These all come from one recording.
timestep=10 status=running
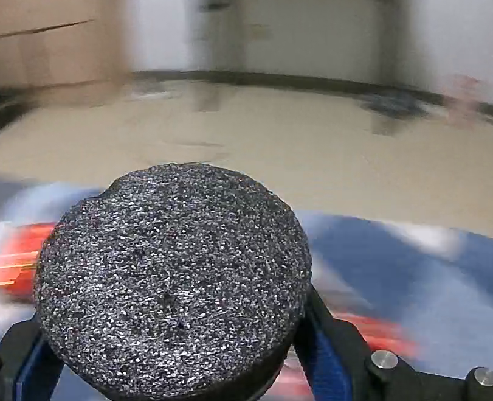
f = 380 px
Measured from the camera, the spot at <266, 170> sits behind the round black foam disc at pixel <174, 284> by 1.331 m.
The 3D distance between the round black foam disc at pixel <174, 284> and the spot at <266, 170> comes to 1.341 m.
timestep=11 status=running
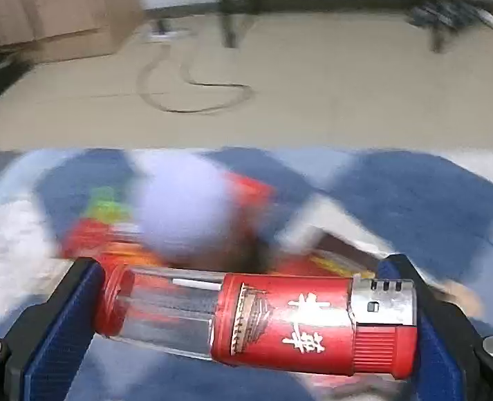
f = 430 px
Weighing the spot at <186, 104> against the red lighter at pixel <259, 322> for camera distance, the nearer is the red lighter at pixel <259, 322>.
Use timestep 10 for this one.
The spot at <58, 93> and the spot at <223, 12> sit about 1.047 m from each other.
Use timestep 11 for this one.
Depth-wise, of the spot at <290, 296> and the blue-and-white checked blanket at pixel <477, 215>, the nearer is the spot at <290, 296>.
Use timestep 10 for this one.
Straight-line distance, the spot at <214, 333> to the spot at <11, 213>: 0.480 m.
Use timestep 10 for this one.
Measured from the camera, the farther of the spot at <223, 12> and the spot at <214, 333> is the spot at <223, 12>.
